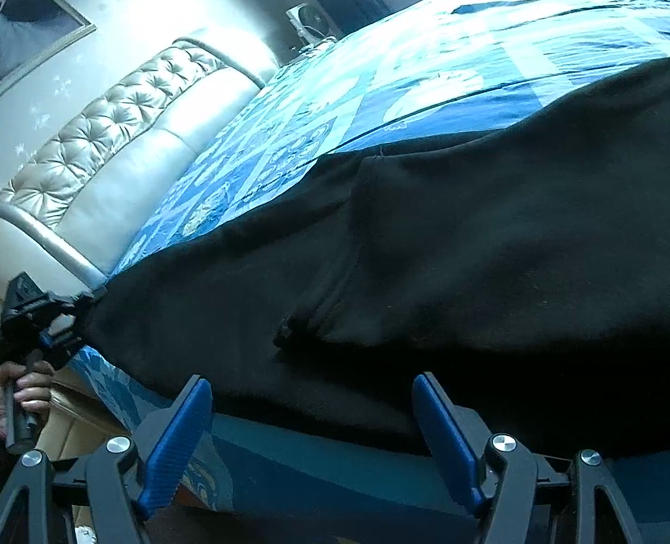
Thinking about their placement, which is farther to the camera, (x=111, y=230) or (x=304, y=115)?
(x=111, y=230)

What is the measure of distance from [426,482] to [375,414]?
0.127ft

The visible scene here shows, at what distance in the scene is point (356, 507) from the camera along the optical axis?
11.6 cm

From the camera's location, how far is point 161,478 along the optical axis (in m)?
0.062

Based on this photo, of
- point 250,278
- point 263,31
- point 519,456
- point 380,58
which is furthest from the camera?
point 263,31

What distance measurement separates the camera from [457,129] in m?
0.247

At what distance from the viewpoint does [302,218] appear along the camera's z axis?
276 mm

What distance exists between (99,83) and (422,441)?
1867 millimetres

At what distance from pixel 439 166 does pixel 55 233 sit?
3.671ft

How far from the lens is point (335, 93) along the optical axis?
0.591 m

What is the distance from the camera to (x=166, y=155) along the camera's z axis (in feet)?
3.605

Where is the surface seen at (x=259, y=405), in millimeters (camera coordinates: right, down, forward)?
(-42, 75, 170)

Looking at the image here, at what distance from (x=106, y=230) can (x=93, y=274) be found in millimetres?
161

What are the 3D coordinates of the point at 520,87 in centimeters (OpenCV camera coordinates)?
(17.3, -17.2, 23.4)

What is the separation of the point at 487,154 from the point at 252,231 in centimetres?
21.8

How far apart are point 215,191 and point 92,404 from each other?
0.786m

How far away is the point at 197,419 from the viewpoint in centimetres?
9.6

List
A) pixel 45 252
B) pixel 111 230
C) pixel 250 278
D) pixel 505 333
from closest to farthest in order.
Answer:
pixel 505 333 → pixel 250 278 → pixel 45 252 → pixel 111 230

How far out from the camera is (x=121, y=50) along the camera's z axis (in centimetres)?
120.7

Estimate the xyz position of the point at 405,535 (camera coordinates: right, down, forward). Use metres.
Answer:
(0.030, 0.103, 0.097)

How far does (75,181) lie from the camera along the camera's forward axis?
2.813 feet

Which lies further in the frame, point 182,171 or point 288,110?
point 182,171

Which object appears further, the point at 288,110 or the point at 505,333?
the point at 288,110
